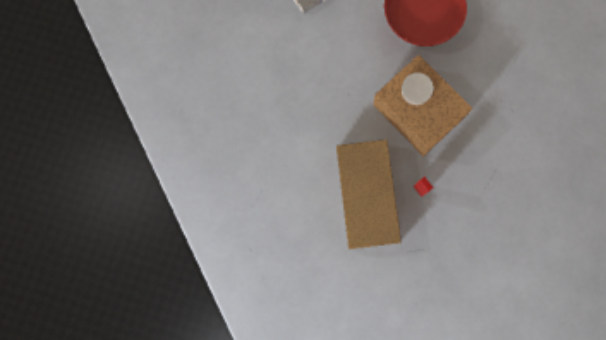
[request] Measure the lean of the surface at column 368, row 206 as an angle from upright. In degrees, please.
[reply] 90°.
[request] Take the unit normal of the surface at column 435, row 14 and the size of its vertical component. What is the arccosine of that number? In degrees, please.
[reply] 0°.
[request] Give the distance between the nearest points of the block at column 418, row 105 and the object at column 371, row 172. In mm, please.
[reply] 19 millimetres.
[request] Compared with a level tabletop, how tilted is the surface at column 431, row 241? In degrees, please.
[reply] 0°.
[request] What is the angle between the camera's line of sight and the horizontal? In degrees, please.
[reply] 81°.
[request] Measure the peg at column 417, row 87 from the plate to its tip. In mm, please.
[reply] 9 millimetres.
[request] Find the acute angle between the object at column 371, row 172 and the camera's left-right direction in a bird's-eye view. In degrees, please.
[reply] 84°.
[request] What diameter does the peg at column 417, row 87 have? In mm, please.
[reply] 29 millimetres.
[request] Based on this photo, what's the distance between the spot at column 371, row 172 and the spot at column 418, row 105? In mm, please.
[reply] 77 millimetres.
